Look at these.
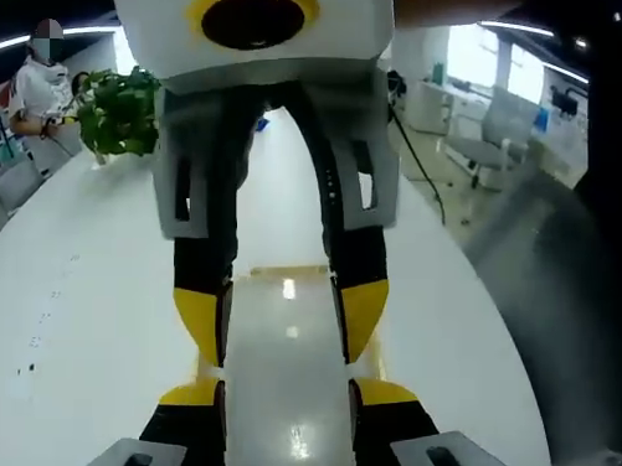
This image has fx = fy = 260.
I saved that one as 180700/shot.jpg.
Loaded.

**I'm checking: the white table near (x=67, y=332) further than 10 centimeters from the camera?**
yes

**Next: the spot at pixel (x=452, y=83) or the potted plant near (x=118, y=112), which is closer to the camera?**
the potted plant near (x=118, y=112)

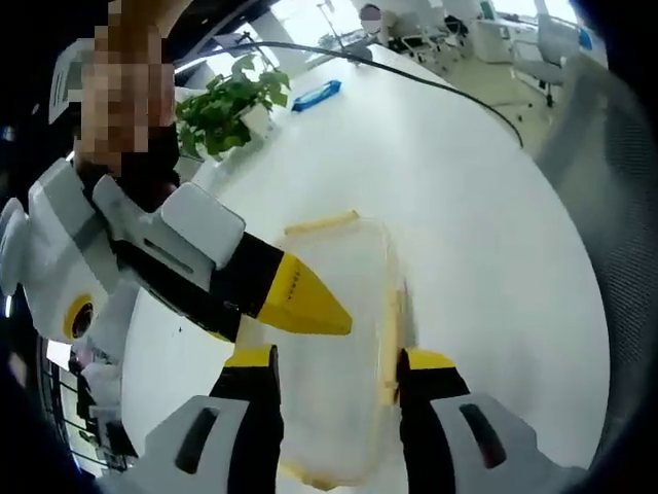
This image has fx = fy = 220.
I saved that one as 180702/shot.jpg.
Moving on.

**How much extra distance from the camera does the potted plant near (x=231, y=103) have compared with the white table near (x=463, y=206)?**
about 24.9 centimeters

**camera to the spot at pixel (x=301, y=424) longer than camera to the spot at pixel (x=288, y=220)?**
no

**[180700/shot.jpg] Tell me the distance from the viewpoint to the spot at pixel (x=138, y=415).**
about 15.2 centimeters

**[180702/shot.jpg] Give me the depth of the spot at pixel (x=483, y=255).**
about 15.9 centimeters

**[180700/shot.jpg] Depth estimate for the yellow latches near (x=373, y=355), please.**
about 21.9 centimeters

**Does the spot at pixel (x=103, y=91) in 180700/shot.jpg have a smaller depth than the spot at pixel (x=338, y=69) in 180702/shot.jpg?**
yes

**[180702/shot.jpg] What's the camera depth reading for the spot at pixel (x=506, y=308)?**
about 12.9 centimeters

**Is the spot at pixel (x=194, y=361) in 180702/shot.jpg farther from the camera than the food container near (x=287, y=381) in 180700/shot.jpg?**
yes

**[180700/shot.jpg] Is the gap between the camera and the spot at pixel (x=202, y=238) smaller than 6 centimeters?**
no

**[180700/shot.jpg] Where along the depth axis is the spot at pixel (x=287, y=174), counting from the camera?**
about 48.8 centimeters

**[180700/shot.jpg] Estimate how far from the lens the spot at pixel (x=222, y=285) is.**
about 10.5 centimeters

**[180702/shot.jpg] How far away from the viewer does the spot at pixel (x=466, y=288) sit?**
about 15.5 centimeters

